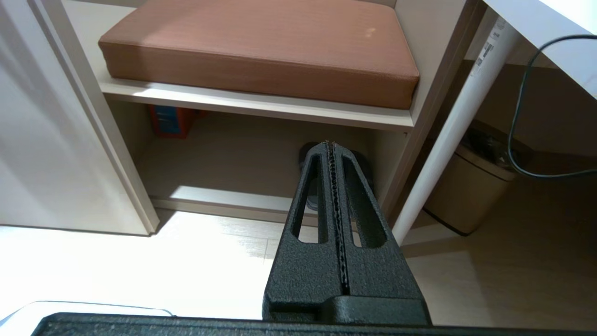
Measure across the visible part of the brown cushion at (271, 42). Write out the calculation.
Actual span ≈ 67.5 cm
Edge pixels: (115, 25), (412, 58)
Apparent span = √((412 - 115)² + (58 - 25)²) = 299 px
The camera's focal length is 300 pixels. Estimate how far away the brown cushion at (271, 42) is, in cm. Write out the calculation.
Distance from the camera = focal length · actual span / apparent span = 300 · 67.5 / 299 = 67.7 cm
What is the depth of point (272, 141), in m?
1.122
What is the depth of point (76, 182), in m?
0.731
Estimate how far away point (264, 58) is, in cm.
63.6
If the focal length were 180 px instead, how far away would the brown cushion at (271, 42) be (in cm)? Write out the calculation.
Distance from the camera = focal length · actual span / apparent span = 180 · 67.5 / 299 = 40.6 cm
